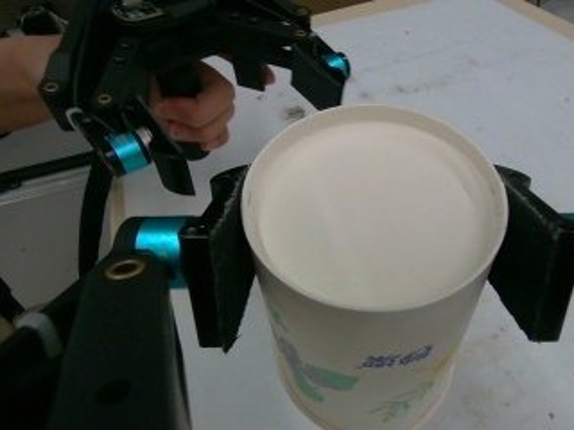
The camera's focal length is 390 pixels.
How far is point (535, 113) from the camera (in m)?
0.362
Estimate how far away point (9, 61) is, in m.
0.247
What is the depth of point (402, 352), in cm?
8.2
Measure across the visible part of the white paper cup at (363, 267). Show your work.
Actual size ~ 4.6 cm
Edges: (257, 267), (488, 267)
Size in pixels = 488 - 257 = 231 px
